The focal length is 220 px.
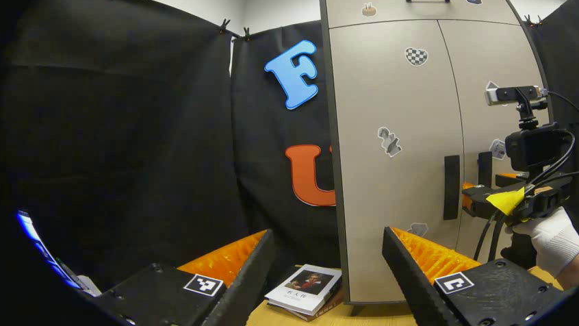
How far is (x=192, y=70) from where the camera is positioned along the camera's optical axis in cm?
98.0

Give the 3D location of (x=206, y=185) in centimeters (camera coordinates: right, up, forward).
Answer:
(-45.0, -14.7, 112.1)

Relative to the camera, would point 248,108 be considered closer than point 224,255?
No

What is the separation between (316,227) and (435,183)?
0.972m

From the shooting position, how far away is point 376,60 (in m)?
0.438

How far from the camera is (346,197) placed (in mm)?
526

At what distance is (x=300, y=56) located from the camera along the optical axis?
120.0 cm

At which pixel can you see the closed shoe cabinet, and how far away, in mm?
[403, 113], 432 mm

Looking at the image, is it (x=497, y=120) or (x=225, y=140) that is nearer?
(x=497, y=120)

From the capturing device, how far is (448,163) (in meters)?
0.385

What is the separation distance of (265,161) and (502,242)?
4.090 ft

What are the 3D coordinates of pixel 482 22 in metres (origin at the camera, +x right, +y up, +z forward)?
(0.478, 0.402, 0.278)

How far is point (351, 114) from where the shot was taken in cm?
48.8

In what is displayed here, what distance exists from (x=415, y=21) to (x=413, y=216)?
1.842 ft

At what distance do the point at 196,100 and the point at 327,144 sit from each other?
2.544 feet

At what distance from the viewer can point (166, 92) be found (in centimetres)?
87.2

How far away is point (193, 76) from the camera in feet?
3.259

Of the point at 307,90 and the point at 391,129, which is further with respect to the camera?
the point at 307,90
